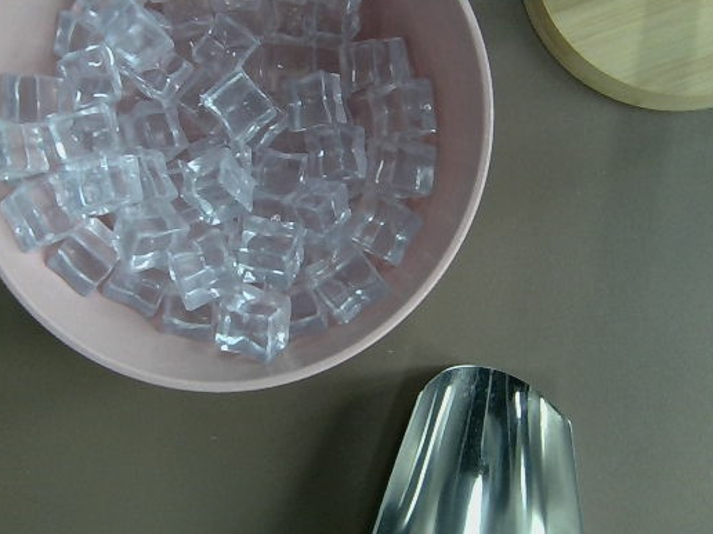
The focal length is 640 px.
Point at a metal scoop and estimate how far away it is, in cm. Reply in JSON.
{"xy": [485, 465], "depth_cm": 29.6}
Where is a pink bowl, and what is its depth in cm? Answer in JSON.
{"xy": [422, 6], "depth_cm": 25.2}
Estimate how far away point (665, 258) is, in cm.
31.5
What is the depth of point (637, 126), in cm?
31.9
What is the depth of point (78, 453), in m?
0.334
